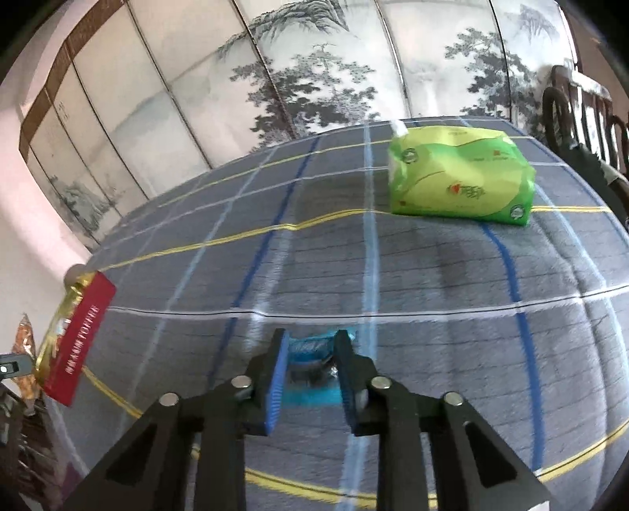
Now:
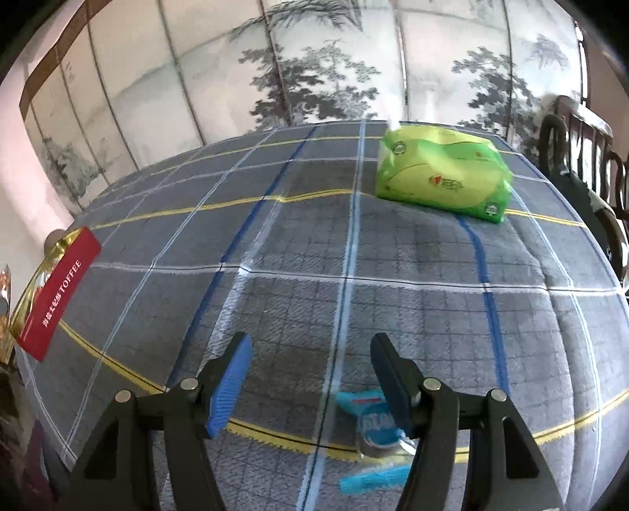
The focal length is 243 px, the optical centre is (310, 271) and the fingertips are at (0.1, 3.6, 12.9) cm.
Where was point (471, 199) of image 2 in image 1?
[495, 205]
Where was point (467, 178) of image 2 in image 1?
[487, 182]
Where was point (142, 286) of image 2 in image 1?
[159, 334]
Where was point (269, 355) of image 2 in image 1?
[293, 409]
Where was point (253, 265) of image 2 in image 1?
[268, 309]
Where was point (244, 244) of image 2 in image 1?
[256, 284]
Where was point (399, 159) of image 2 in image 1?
[411, 169]
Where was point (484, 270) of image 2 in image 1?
[515, 287]
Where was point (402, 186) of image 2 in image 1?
[419, 199]
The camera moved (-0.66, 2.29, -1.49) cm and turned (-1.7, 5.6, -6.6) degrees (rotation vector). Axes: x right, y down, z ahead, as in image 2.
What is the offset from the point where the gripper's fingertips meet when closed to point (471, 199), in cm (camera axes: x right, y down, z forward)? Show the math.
Same point in image 1: (495, 205)
Lens distortion: too large to triangulate
Depth by eye ≈ 17.5 cm
Right of the camera ≈ 14.5 cm
Down from the camera ≈ -6.5 cm
From the fingertips = (right, down, depth) - fingertips = (14.5, -6.5, 17.5) - (0.1, 3.6, 12.9) = (14.4, -10.1, 4.6) cm
Between the fingers? no
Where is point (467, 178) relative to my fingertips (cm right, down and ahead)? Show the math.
Same point in image 1: (487, 182)
Lens distortion: too large to triangulate
Depth by eye ≈ 16.8 cm
Right of the camera ≈ 13.8 cm
Down from the camera ≈ -8.2 cm
From the fingertips = (right, down, depth) - fingertips = (13.8, -8.2, 16.8) - (0.1, 3.6, 12.9) = (13.7, -11.8, 3.9) cm
Between the fingers? no
